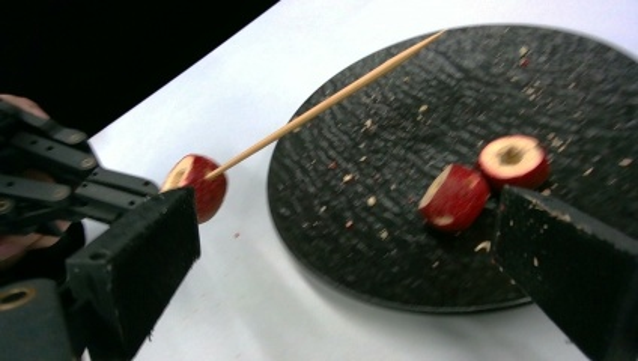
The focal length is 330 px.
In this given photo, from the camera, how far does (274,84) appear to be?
1.155 feet

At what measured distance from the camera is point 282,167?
8.78 inches

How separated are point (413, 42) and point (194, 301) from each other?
0.242 meters

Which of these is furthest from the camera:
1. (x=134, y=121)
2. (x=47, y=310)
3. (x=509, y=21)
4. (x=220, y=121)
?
(x=134, y=121)

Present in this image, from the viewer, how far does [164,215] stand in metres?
0.076

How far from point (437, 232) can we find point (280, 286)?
0.303 feet

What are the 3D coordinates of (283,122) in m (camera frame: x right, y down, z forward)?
(-0.032, -0.052, 0.297)

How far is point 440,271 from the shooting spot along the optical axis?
0.466ft

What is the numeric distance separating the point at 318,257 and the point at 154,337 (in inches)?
4.84

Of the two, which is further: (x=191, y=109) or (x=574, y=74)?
(x=191, y=109)

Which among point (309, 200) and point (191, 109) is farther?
point (191, 109)

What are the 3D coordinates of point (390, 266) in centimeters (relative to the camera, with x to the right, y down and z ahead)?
(3.4, 4.1, 15.3)

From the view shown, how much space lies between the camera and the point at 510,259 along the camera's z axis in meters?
0.082

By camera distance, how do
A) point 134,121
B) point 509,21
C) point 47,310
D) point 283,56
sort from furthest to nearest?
point 134,121 > point 283,56 > point 509,21 > point 47,310

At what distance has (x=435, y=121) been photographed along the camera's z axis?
208mm

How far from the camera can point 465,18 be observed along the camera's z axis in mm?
286

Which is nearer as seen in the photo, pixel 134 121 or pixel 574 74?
pixel 574 74

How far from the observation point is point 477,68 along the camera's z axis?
0.217 meters

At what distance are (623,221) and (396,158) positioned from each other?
4.25 inches

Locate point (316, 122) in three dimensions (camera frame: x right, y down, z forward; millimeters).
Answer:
(-1, -43, 245)

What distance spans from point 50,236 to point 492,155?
0.266m

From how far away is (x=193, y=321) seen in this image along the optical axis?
0.652 ft

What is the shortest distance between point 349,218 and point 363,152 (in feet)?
0.172
